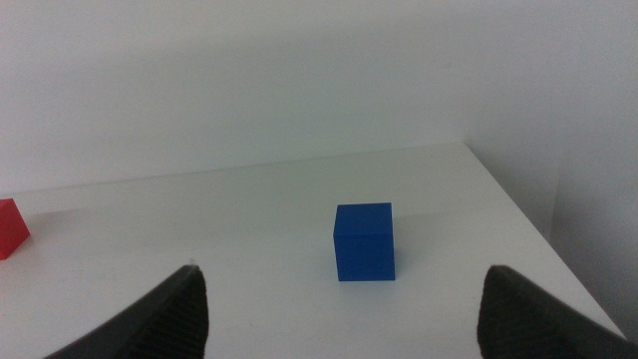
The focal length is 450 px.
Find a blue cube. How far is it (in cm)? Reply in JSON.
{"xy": [364, 240], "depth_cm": 36.9}
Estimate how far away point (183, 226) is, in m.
0.518
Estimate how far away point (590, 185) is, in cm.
58.7
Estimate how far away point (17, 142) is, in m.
0.620
